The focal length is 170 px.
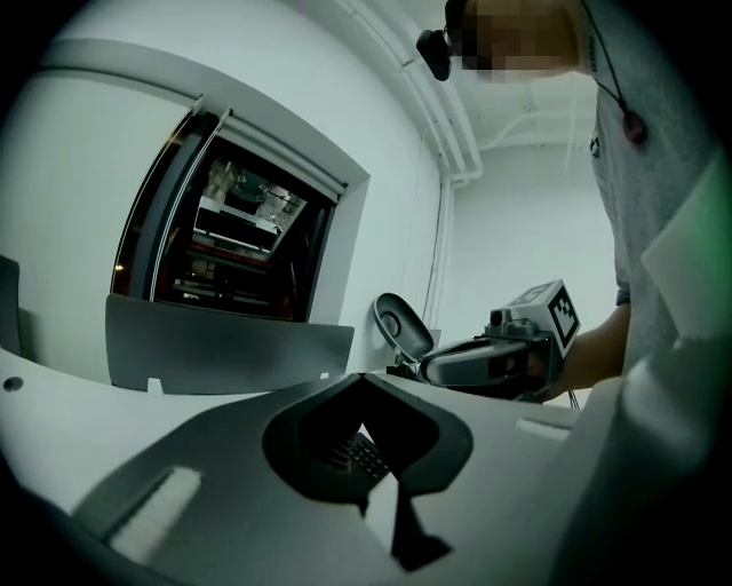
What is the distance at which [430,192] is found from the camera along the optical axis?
1.454 meters

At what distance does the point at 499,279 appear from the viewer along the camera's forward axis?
4.710 ft

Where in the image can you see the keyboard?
[363, 454]

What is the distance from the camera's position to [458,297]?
1659mm

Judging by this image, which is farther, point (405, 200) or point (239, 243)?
point (239, 243)

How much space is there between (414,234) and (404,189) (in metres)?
0.338

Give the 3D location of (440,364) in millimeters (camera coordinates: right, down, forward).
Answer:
(73, 68, 146)

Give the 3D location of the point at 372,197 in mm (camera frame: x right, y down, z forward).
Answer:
(50, -491, 837)

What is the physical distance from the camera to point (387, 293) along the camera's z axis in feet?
3.255

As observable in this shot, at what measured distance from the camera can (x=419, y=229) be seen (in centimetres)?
131.0

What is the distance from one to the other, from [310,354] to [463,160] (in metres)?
2.182

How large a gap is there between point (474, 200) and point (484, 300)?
115.2 cm

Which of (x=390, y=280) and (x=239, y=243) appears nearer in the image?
(x=390, y=280)

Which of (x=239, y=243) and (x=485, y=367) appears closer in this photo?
(x=485, y=367)

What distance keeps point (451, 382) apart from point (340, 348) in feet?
1.901

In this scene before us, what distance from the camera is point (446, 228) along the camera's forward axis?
167.3 centimetres

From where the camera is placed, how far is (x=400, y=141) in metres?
1.006

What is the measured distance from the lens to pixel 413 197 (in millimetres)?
1188
